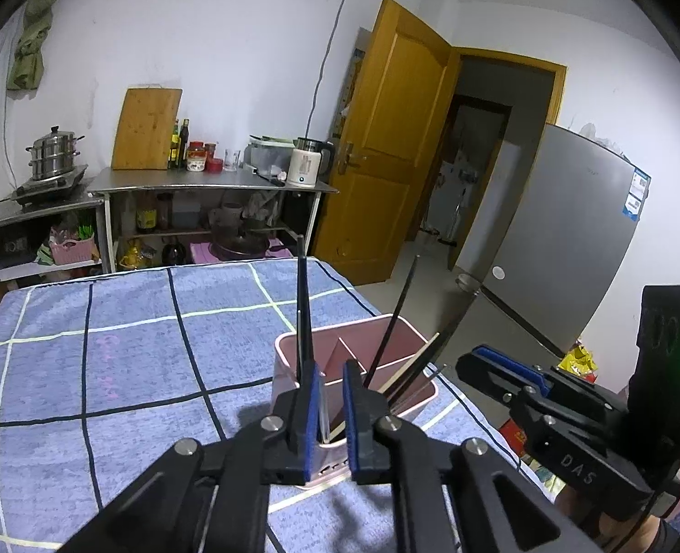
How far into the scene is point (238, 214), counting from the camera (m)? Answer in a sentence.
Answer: The camera sees point (238, 214) at a depth of 1.48 m.
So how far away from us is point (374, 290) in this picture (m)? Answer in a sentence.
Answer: The distance from the camera to point (374, 290) is 2.12 m.
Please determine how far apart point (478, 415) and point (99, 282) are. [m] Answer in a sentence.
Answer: The distance of point (478, 415) from point (99, 282) is about 0.69 m.
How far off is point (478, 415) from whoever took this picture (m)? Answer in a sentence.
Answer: From the viewpoint of this photo, point (478, 415) is 0.37 m away.
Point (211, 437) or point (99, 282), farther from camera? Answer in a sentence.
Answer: Measured from the camera, the farther of point (211, 437) and point (99, 282) is point (99, 282).
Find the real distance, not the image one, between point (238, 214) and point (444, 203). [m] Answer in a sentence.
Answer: In the real scene, point (238, 214) and point (444, 203) are separated by 3.06 m, point to point.
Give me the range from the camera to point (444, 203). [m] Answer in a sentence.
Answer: The estimated depth of point (444, 203) from the camera is 3.67 m.
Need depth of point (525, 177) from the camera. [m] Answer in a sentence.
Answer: Looking through the camera, point (525, 177) is about 2.19 m away.
